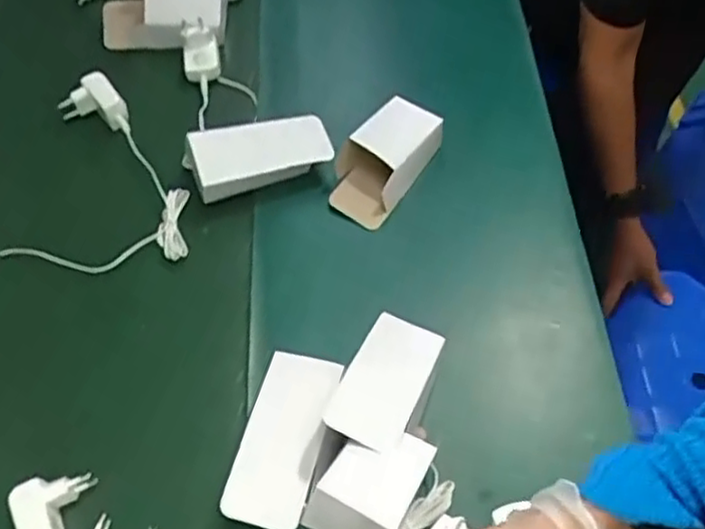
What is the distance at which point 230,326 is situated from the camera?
723 mm

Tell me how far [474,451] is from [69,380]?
43.1cm

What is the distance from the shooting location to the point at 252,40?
3.276 feet

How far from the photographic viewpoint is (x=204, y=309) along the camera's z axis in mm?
722

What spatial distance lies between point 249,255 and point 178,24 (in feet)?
1.080

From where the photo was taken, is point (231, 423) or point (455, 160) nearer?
point (231, 423)

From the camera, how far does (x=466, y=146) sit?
2.762 ft

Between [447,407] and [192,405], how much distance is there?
0.274m

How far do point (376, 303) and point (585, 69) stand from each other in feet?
1.720

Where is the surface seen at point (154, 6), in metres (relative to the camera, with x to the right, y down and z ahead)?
(-0.240, -0.312, 0.880)

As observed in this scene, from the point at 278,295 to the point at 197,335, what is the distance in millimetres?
92

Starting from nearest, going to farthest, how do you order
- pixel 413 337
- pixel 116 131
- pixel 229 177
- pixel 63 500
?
pixel 63 500
pixel 413 337
pixel 229 177
pixel 116 131

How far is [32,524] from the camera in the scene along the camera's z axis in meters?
0.573

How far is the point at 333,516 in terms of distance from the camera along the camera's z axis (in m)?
0.510

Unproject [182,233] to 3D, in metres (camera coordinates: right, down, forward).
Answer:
(-0.175, -0.032, 0.745)

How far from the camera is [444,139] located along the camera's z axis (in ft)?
2.694

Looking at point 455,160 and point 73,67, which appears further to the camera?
point 73,67

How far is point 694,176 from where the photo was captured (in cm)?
107.4

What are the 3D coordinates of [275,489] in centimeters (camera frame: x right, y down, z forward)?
(-6.1, 17.9, 57.4)

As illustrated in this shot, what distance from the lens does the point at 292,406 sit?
0.611 m

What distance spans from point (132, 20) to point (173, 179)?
0.830ft

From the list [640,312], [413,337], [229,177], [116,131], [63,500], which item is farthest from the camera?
[640,312]

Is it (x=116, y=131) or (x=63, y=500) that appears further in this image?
(x=116, y=131)
